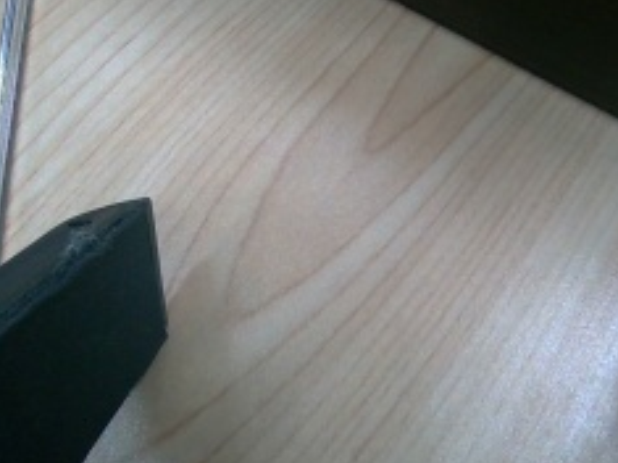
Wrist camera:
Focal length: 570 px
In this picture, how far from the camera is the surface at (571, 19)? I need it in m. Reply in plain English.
From where the picture was taken, the surface at (571, 19) is about 0.092 m away.
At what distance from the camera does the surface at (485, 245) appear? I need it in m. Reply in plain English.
In camera coordinates, the surface at (485, 245) has a depth of 0.098 m.
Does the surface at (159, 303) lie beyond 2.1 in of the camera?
yep
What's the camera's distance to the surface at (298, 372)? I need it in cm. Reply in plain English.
The surface at (298, 372) lies at roughly 9.4 cm from the camera.
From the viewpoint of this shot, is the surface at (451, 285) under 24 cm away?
yep
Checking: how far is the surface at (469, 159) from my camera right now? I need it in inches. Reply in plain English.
Along the camera's viewing axis, the surface at (469, 159) is 4.1 in out.
